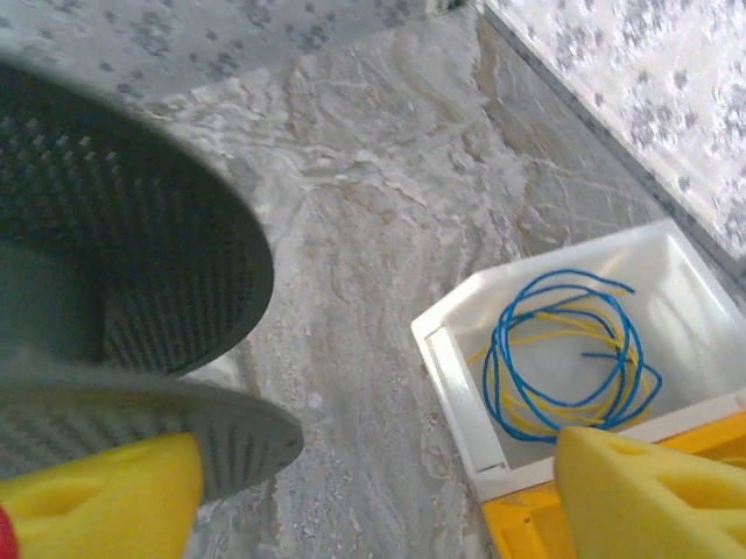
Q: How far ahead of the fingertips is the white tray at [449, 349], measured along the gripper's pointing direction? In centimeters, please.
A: 17.9 cm.
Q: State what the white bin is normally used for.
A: Holding or sorting small items
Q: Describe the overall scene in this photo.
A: A grey surface with a marble-like pattern holds a dark grey perforated container on the left and a white bin with coiled blue and yellow strands on the right, next to an orange bin. Yellow gripper fingers show at the bottom, and floral-patterned surfaces border the top and right.
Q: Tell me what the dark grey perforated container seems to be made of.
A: Plastic
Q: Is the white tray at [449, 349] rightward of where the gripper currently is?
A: Yes.
